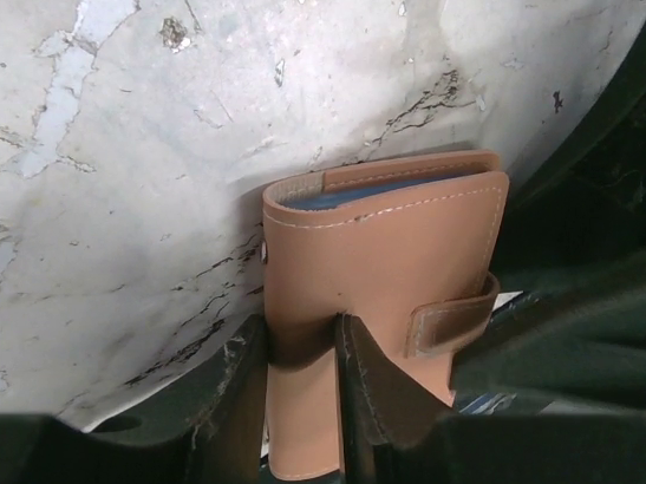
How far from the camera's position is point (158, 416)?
7.4 cm

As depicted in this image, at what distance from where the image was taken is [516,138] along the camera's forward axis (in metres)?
0.18

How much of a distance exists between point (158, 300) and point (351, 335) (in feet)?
0.16

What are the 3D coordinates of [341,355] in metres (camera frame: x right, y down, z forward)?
(0.004, 0.025, 0.110)

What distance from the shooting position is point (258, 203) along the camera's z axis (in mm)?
131

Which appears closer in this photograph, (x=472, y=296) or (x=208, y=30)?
(x=208, y=30)

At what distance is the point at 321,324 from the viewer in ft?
0.45

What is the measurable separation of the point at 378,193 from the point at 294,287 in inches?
1.38

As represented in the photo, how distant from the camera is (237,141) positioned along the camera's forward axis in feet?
0.39

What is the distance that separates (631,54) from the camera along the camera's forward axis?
6.18 inches

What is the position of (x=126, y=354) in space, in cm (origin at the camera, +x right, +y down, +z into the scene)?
(-5.0, 2.9, 13.0)

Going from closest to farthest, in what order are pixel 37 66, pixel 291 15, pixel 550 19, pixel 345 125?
pixel 37 66, pixel 291 15, pixel 345 125, pixel 550 19

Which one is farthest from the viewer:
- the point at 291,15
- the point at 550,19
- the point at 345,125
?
the point at 550,19

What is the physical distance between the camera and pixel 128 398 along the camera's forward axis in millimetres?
138

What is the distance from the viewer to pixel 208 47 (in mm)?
106

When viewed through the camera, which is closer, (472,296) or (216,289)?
(216,289)

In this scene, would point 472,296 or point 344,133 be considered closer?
point 344,133

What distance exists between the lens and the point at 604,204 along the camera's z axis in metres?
0.17

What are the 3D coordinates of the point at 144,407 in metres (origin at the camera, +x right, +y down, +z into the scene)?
(-0.028, 0.026, 0.080)

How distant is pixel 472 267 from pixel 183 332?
3.48 inches

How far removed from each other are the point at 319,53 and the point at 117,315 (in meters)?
0.08

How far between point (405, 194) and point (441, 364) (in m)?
0.07
